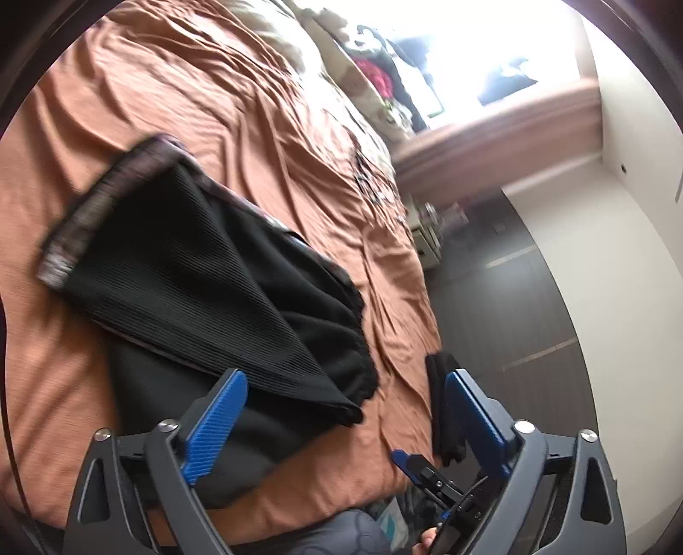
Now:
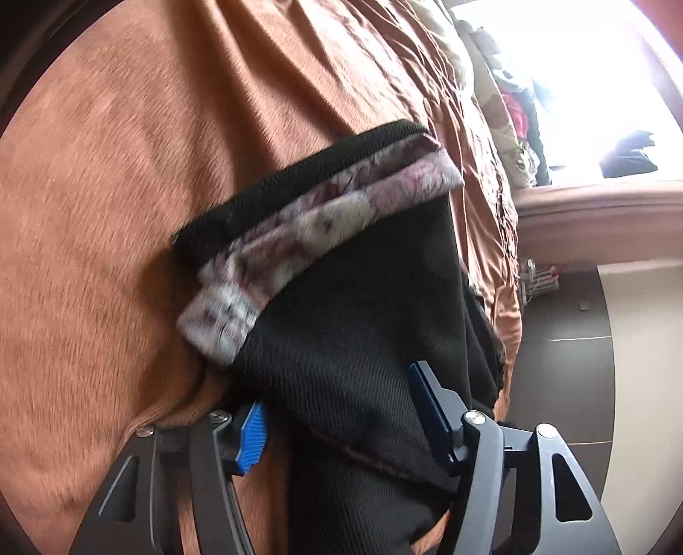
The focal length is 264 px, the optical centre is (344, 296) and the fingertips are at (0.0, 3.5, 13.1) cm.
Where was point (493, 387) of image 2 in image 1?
[334, 304]
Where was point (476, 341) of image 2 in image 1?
[289, 265]
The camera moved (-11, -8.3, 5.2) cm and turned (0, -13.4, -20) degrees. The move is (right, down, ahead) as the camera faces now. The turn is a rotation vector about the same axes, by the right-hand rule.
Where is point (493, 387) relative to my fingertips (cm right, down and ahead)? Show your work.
In image 1: (334, 304)
Lens distortion: too large to triangulate
Estimated depth ≈ 23.4 cm
Right of the camera ≈ 15.7 cm
Down from the camera ≈ 9.6 cm
Offset = (right, down, depth) - fingertips = (15.7, 9.6, 23.4) - (0.0, 3.5, 13.1) = (15.7, 6.1, 10.3) cm
Between the fingers? no
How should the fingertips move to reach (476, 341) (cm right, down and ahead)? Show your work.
In image 1: (289, 265)
Lens distortion: too large to triangulate
Estimated depth ≈ 21.9 cm
Right of the camera ≈ 12.2 cm
Down from the camera ≈ 4.1 cm
Offset = (right, down, depth) - fingertips = (12.2, 4.1, 21.9) - (0.0, 3.5, 13.1) = (12.2, 0.6, 8.8) cm
Between the fingers? no
